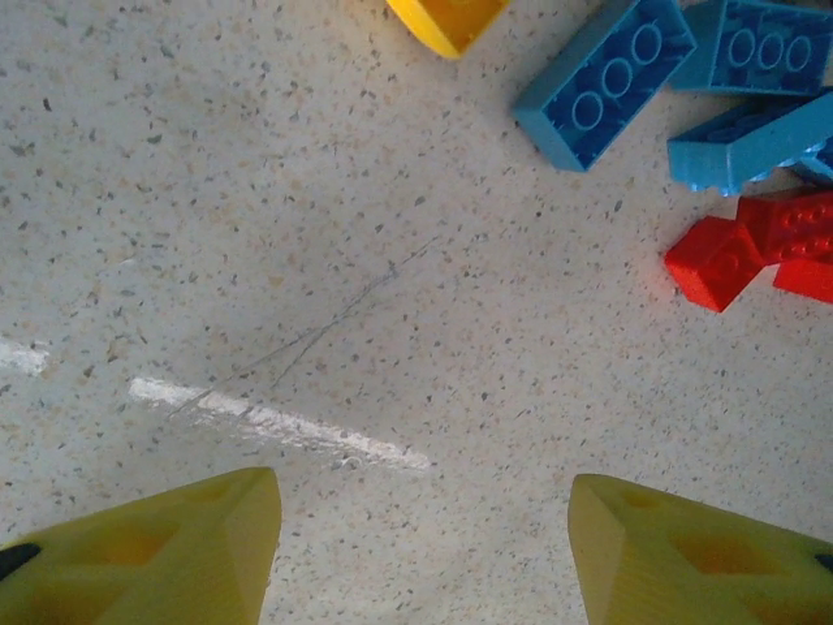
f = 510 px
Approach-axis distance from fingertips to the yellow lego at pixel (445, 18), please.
Roughly 0.111 meters.

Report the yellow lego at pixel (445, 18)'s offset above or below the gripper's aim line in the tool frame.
Up: 0.083 meters.

